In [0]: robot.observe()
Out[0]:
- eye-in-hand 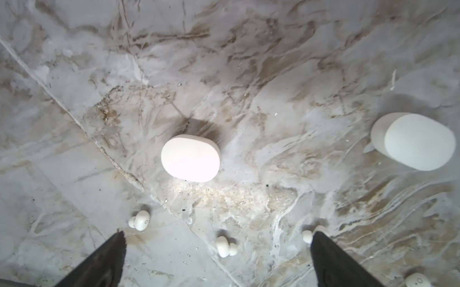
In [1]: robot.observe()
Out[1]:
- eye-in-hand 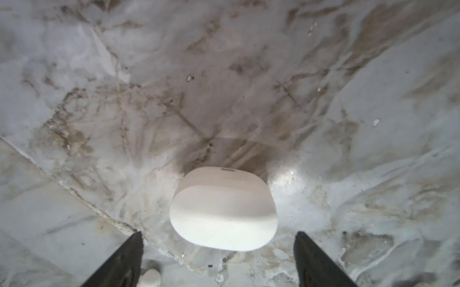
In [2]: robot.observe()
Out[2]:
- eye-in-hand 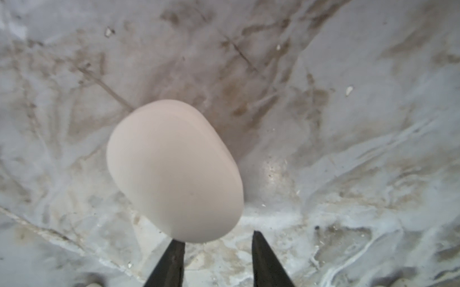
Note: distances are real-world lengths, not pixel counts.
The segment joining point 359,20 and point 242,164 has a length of 0.074 metres.
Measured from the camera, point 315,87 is 0.085 metres away.
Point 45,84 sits 0.077 metres from the camera.
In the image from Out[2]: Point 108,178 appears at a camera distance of 0.097 metres.
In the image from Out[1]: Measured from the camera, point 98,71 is 0.099 metres away.
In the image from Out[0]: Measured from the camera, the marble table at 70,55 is 0.188 metres away.
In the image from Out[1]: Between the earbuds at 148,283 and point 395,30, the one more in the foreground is point 395,30.
